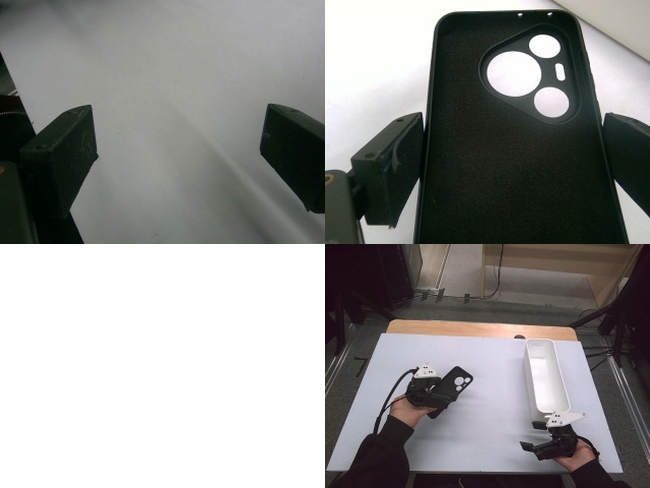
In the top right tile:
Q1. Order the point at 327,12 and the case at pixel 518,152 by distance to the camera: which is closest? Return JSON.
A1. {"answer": "case at pixel 518,152"}

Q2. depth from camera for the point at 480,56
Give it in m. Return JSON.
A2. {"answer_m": 0.108}

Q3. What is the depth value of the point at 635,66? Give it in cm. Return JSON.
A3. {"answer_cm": 26.8}

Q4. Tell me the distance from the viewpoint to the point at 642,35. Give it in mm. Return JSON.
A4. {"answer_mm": 258}

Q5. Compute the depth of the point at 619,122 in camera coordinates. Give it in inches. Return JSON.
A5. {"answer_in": 3.3}

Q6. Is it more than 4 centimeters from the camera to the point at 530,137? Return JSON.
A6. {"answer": true}

